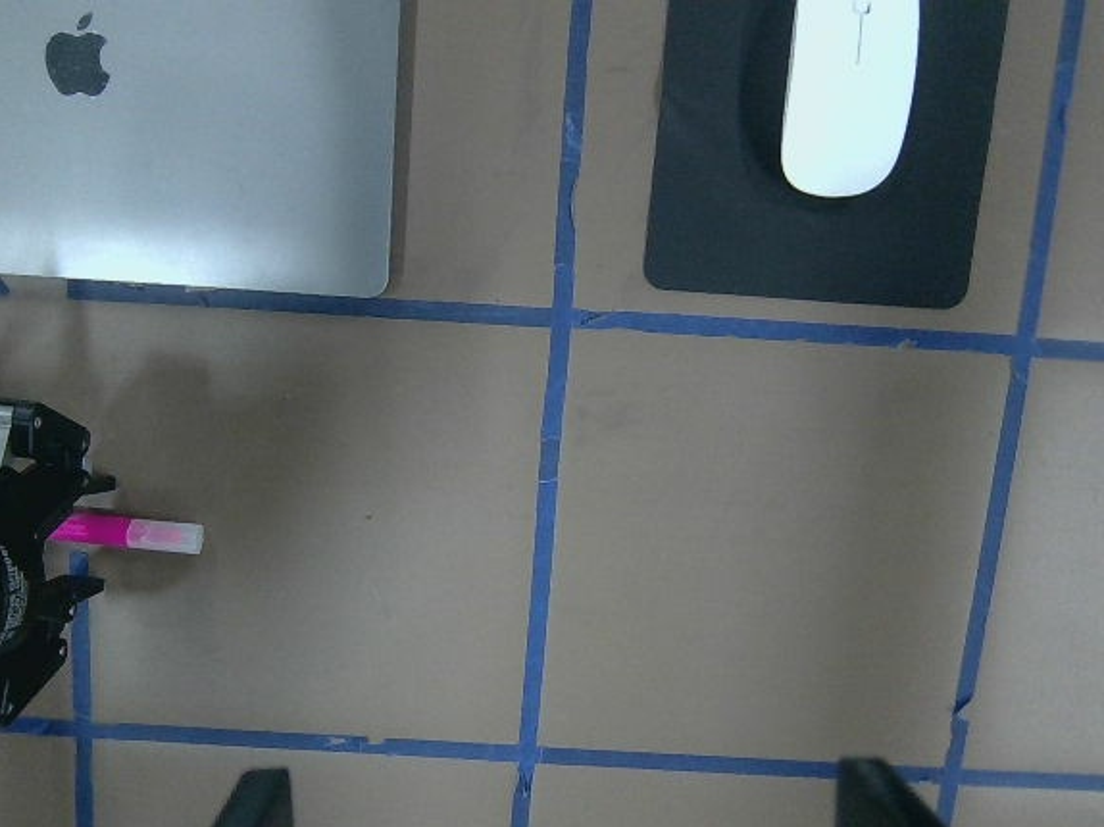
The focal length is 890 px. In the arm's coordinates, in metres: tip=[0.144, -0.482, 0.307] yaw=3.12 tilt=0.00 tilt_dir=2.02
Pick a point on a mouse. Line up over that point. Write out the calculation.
Mouse: pixel (854, 47)
Going straight down, the gripper lands at: (516, 503)
Error right in the picture: about 0.159 m
Error up in the picture: about 0.215 m
Picture right, in the arm's axes = (cos(yaw), sin(yaw)) = (cos(3.12), sin(3.12)) = (-1.000, 0.022)
Picture up, in the arm's axes = (-sin(yaw), cos(yaw)) = (-0.022, -1.000)
Move = error right * picture right + error up * picture up = 0.159 * (-1.000, 0.022) + 0.215 * (-0.022, -1.000) = (-0.164, -0.212) m
New position = tip + move = (0.144, -0.482) + (-0.164, -0.212) = (-0.020, -0.694) m
Distance to move = sqrt((-0.164)^2 + (-0.212)^2) = 0.268 m
Lined up to begin with (within 0.02 m)? 0.268 >= 0.02, so no
